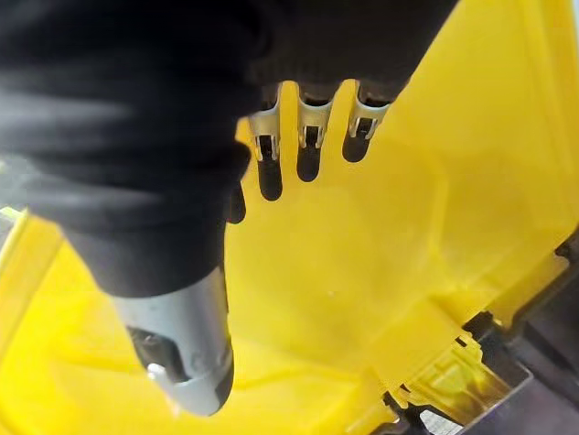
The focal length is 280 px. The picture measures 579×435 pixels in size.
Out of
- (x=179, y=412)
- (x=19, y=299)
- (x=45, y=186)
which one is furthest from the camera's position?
(x=179, y=412)

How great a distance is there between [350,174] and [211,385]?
0.405ft

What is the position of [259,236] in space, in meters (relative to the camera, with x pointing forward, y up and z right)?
(0.161, -0.011, -0.018)

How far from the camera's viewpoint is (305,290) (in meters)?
0.180

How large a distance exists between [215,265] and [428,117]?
0.139 m

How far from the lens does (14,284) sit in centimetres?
11.7

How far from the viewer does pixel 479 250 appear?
9.03 inches

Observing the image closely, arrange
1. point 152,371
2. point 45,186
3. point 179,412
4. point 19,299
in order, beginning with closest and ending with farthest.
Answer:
point 45,186 → point 152,371 → point 19,299 → point 179,412

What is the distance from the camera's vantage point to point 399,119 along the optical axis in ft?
0.488

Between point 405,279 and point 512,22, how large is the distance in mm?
158

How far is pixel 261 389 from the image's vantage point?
0.681ft

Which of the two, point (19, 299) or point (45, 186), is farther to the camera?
point (19, 299)

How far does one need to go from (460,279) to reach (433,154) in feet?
0.405

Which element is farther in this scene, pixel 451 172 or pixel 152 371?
pixel 451 172

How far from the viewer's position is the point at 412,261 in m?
0.196

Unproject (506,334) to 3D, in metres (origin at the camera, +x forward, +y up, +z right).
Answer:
(0.254, -0.109, 0.201)

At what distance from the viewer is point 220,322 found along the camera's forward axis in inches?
2.51

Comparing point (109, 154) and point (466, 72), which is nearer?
point (109, 154)

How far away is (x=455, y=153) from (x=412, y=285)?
0.099 m

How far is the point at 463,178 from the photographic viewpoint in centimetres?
19.0

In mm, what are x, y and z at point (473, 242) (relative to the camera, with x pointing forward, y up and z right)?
(224, -20, 147)

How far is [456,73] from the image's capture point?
14.2 cm

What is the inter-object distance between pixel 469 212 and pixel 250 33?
22.5 cm
